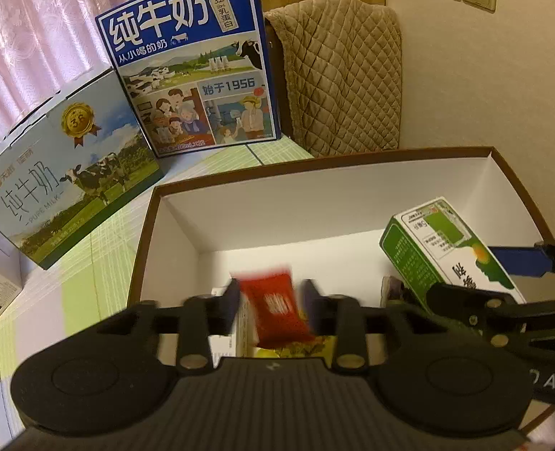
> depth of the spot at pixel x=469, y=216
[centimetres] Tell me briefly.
Measured from the camera, the spot at pixel x=469, y=216 is 26.8 centimetres away.
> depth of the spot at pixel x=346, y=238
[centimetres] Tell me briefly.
Measured from the camera, the spot at pixel x=346, y=238 is 29.8 centimetres away.
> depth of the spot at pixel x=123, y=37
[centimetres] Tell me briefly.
Measured from the camera, the spot at pixel x=123, y=37 is 24.9 centimetres away.
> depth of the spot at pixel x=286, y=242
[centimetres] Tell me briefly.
Measured from the camera, the spot at pixel x=286, y=242 is 29.9 centimetres away.
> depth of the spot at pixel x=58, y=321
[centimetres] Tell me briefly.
Measured from the camera, the spot at pixel x=58, y=321 is 26.4 centimetres away.
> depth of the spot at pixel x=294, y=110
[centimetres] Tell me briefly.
Measured from the camera, the spot at pixel x=294, y=110 is 49.8 centimetres away.
